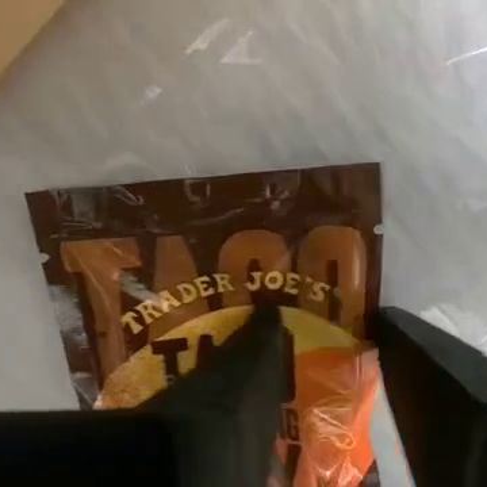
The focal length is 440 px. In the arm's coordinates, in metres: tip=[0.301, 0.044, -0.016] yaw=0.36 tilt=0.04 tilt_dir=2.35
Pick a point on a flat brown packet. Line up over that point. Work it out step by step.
Flat brown packet: pixel (214, 292)
Where the gripper would land: (337, 319)
Offset right in the image ≈ -0.027 m
Offset up in the image ≈ 0.012 m
Image right, in the arm's axes = (cos(yaw), sin(yaw)) = (cos(0.36), sin(0.36)) = (0.936, 0.352)
Image up, in the arm's axes = (-sin(yaw), cos(yaw)) = (-0.352, 0.936)
Move = offset right × image right + offset up × image up = -0.027 × (0.936, 0.352) + 0.012 × (-0.352, 0.936) = (-0.029, 0.002) m
New position = tip + move = (0.301, 0.044) + (-0.029, 0.002) = (0.272, 0.046) m
Length of the move = √((-0.029)² + 0.002²) = 0.029 m
Lined up before the move (within 0.02 m)? 0.029 ≥ 0.02, so no
